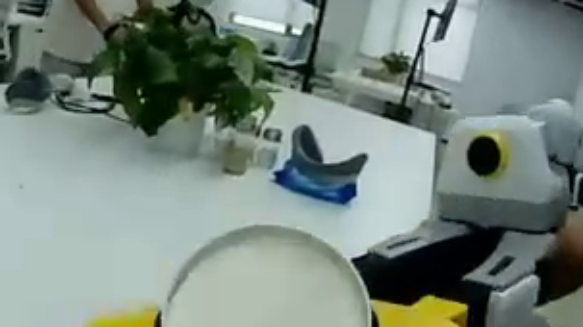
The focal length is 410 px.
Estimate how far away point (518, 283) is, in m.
0.14
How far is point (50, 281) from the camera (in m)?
0.40
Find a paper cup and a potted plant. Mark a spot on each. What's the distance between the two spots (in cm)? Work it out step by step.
Paper cup: at (264, 326), depth ≈ 8.8 cm
Potted plant: at (179, 75), depth ≈ 76.9 cm
Difference in the image plane ≈ 20.1 cm
Depth difference = 76.9 - 8.8 = 68.1 cm
Distance = √(difference in the image plane² + depth difference²) = √(20.1² + 68.1²) = 71.0 cm
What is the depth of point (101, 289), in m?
0.41
